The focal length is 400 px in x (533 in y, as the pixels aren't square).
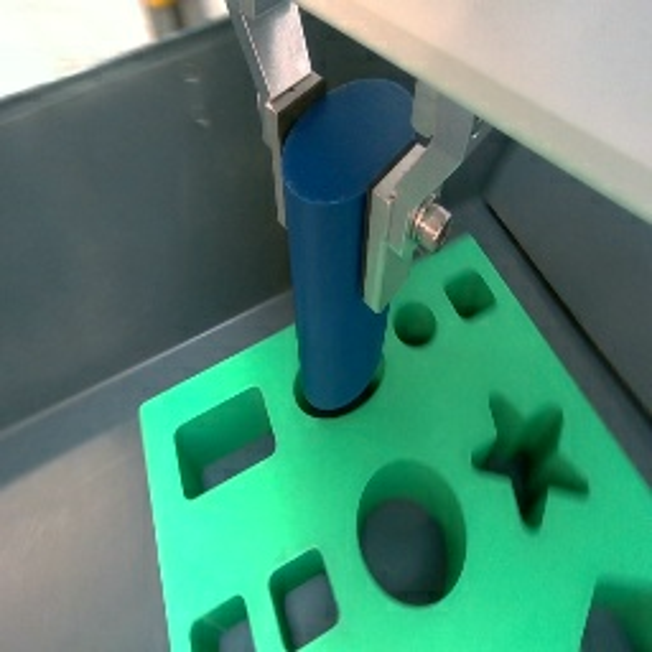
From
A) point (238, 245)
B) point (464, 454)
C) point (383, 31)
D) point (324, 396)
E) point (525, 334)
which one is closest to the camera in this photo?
point (383, 31)

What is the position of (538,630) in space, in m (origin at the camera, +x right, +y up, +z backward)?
(0.096, -0.100, -0.172)

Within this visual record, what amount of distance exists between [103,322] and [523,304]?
315 mm

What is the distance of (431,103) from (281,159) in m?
0.05

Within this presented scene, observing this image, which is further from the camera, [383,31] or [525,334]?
[525,334]

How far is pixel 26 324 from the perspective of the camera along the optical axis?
0.27 m

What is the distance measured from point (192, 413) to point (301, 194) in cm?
15.3

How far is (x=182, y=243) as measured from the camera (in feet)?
0.92

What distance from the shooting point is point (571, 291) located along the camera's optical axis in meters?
0.29

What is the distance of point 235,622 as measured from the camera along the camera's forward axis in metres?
0.22

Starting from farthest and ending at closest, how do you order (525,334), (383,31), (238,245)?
(238,245) → (525,334) → (383,31)

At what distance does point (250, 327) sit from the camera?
12.49 inches

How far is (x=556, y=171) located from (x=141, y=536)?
1.174 feet

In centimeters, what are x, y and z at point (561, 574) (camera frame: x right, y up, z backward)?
(11.2, -8.6, -18.1)

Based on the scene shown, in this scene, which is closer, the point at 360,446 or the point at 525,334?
the point at 360,446

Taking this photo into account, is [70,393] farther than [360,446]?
Yes

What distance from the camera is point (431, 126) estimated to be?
4.00 inches

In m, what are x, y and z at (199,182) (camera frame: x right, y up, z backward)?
(-0.080, 0.072, -0.266)

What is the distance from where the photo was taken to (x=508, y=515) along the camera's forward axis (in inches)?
7.62

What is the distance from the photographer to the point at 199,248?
0.944 ft

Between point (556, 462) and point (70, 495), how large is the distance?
11.91 inches

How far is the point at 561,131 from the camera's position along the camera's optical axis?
2.55 inches

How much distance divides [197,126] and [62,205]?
0.09 meters
